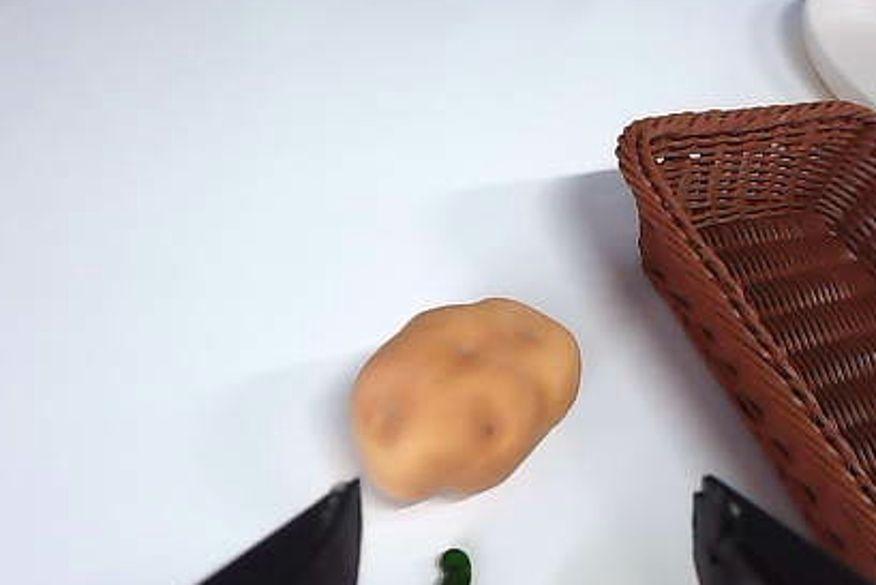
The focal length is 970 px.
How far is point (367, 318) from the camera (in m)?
0.415
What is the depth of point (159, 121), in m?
0.445
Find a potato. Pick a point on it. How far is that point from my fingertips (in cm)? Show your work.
Where the fingertips would meet: at (529, 513), depth ≈ 13.3 cm
Potato: at (467, 399), depth ≈ 33.0 cm
Ahead = object depth - fingertip depth = 33.0 - 13.3 = 19.7 cm
Right of the fingertips ≈ -2.1 cm
Down from the fingertips ≈ 0.1 cm
Total distance = √(ahead² + right² + down²) = √(19.7² + (-2.1)² + 0.1²) = 19.8 cm
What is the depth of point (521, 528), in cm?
37.7
